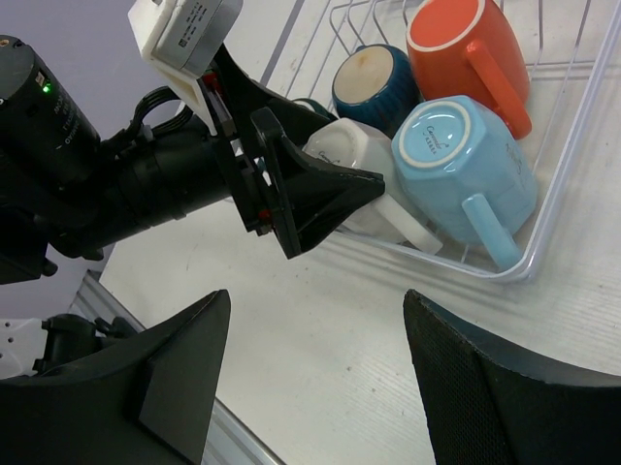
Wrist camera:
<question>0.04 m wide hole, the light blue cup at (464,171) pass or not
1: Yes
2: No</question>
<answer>2</answer>
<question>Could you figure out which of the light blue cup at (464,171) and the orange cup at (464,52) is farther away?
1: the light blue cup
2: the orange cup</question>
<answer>2</answer>
